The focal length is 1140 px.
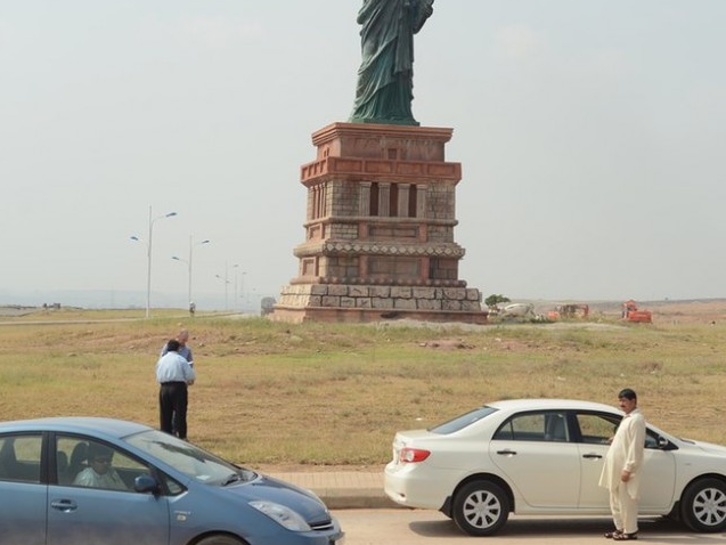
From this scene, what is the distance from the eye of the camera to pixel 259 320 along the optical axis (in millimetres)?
45533

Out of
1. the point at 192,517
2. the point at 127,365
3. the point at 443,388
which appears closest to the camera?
the point at 192,517

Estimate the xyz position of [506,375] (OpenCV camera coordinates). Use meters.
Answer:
(3.43, 2.46, 27.26)

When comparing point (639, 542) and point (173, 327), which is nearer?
point (639, 542)

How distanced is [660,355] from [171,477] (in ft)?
95.0

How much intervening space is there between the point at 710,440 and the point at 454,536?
23.4 feet

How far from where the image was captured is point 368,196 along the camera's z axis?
4946 cm

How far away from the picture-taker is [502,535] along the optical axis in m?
11.7

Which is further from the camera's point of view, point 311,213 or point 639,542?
point 311,213

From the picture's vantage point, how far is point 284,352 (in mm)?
35573

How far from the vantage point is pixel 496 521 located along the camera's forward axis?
1153 centimetres

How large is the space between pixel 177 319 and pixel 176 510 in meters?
49.7

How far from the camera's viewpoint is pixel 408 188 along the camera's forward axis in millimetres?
49720

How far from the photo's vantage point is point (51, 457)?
872cm

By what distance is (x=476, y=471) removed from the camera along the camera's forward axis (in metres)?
11.5

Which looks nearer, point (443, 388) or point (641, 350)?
point (443, 388)

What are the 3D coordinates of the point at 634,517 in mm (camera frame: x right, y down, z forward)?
(2688, 2422, 11290)

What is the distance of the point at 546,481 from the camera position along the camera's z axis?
11597mm

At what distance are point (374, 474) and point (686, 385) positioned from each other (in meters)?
13.1

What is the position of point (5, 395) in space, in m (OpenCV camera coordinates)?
(-6.88, 2.35, 22.05)

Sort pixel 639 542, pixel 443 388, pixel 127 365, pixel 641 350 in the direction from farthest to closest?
1. pixel 641 350
2. pixel 127 365
3. pixel 443 388
4. pixel 639 542

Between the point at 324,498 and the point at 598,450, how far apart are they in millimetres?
3178

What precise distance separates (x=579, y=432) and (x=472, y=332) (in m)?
30.0
